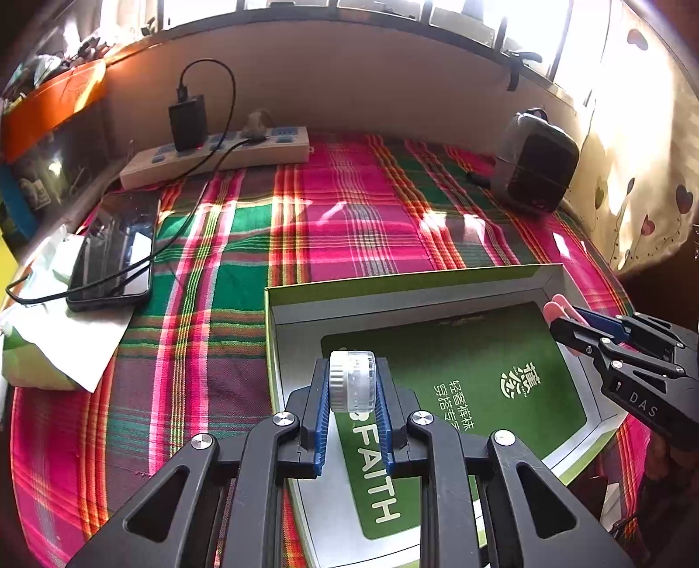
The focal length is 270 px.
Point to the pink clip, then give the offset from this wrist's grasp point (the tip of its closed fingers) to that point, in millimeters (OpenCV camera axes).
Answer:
(557,306), offset (153, -28, 23)

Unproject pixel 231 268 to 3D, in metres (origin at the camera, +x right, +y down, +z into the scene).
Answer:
(-0.083, -0.020, 0.179)

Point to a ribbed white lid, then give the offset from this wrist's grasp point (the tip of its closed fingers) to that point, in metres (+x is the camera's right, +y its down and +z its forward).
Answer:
(352, 381), offset (0.002, -0.001, -0.025)

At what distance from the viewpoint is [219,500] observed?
54mm

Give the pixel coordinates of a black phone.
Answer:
(115, 254)

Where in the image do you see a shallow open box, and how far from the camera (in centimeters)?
(406, 286), 15.7 centimeters

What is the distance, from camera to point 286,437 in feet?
0.24

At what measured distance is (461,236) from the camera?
0.780ft

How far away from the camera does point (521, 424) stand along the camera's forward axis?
0.441 feet

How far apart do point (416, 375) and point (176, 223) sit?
0.24 metres

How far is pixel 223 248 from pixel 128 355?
0.357 ft

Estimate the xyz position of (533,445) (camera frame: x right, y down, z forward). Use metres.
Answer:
(0.120, 0.097, 0.125)

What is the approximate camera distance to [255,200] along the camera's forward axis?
23.5 cm

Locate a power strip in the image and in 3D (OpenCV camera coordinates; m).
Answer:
[253,155], at (-0.111, -0.165, 0.269)

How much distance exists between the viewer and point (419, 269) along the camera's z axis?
20.5cm

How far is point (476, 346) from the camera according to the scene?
166 mm

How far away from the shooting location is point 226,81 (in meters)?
0.28

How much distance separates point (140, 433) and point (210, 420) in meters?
0.05

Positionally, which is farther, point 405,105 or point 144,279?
point 405,105

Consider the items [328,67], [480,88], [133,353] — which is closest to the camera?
[133,353]

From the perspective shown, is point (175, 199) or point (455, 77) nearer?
point (175, 199)

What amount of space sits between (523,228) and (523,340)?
179 mm
